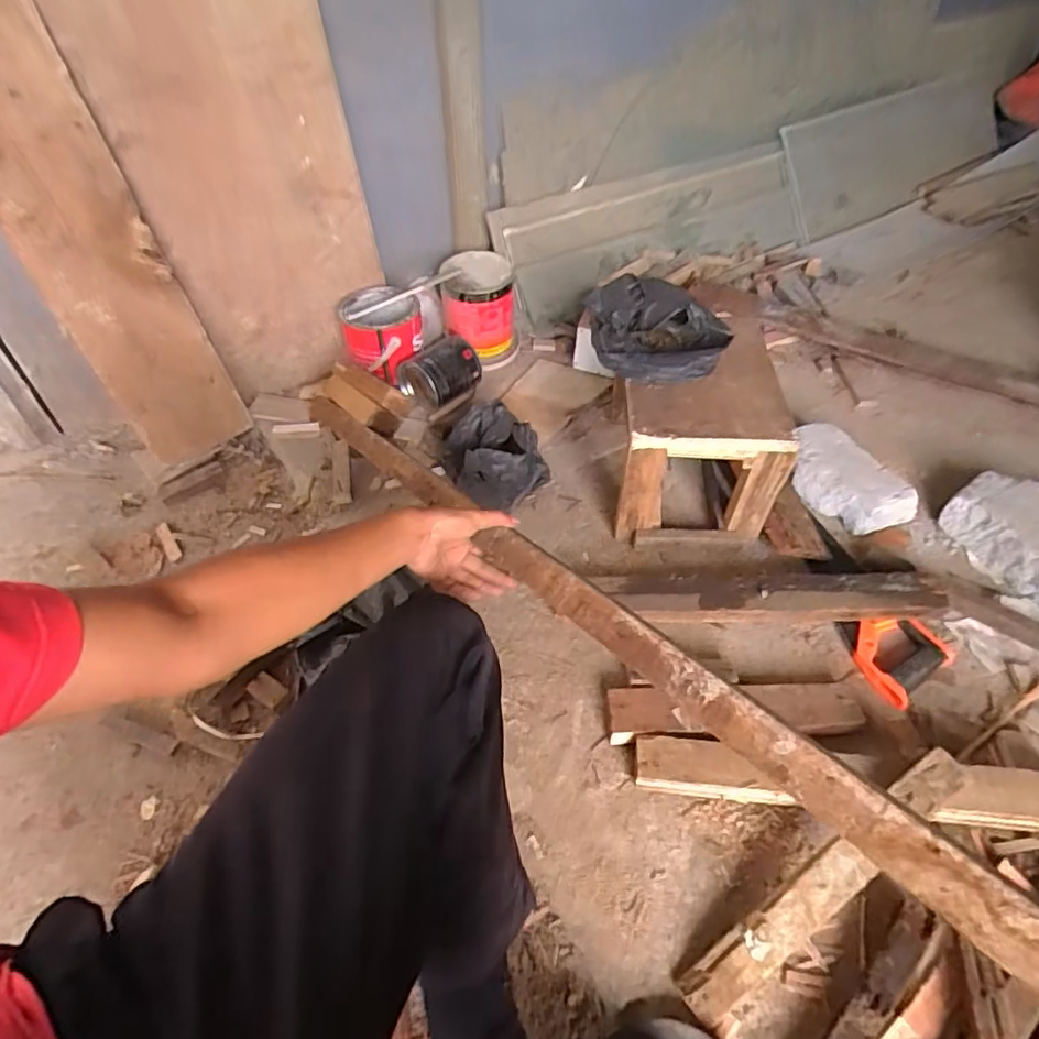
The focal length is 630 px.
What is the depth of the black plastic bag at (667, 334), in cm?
95.8
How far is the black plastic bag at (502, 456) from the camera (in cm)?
101.4
